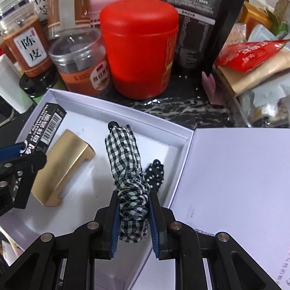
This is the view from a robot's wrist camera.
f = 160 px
Which is closest to the camera between the open lid at [264, 184] and point [216, 172]?
the open lid at [264, 184]
How far is the gold case at [62, 169] from me, looking through this camera?
17.0 cm
For this image, determine the depth of the red canister at [140, 45].
15.5 cm
Which one is deeper in the image, point [5, 113] or point [11, 218]?
point [5, 113]
how far away is point [255, 102] from the camera in this shot
19.4 cm
From the camera's point of view, which is nearer: point [1, 141] or point [29, 155]?
point [29, 155]
How far apart are the gold case at [62, 169] and the open lid at [264, 184] in real space, point to point?
21.1 cm
From this vantage point, how far off is point [68, 226]?
17.8 cm
